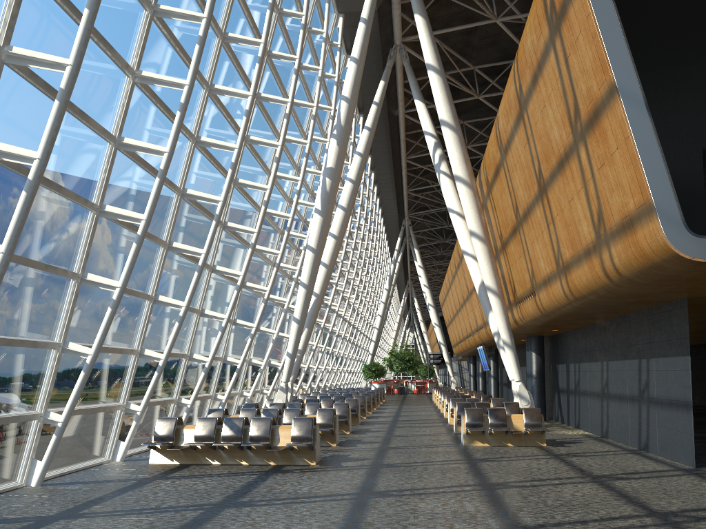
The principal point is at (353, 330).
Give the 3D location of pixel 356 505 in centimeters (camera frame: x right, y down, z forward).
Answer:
(5, 226, 787)

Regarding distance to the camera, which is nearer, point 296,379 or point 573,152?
point 573,152

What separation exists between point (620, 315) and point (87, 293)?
37.5ft

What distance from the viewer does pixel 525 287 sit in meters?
16.0

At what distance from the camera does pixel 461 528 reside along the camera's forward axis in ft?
21.8

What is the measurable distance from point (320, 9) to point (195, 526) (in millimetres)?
17082

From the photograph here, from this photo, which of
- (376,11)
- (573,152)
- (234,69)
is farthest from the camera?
(376,11)

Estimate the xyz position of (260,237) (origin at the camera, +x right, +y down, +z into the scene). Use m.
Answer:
(-2.82, -2.83, 18.46)

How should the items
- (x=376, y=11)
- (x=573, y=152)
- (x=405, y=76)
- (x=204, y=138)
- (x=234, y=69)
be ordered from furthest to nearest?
1. (x=405, y=76)
2. (x=376, y=11)
3. (x=234, y=69)
4. (x=204, y=138)
5. (x=573, y=152)

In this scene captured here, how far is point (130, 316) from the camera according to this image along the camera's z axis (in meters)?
11.6

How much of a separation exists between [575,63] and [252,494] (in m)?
7.73

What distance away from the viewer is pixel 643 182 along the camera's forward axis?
7.64 meters

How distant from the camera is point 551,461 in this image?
38.1 feet

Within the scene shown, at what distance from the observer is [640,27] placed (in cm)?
1161

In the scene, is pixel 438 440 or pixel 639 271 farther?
pixel 438 440

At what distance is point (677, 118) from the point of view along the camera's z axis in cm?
1337

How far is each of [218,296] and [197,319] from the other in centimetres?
141

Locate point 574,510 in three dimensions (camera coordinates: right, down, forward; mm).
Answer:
(2739, 2221, 7510)

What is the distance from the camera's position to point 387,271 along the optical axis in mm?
60830

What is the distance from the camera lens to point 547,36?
9.56 meters

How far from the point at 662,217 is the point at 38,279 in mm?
8442

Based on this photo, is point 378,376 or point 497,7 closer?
point 497,7

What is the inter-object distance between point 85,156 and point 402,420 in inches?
612
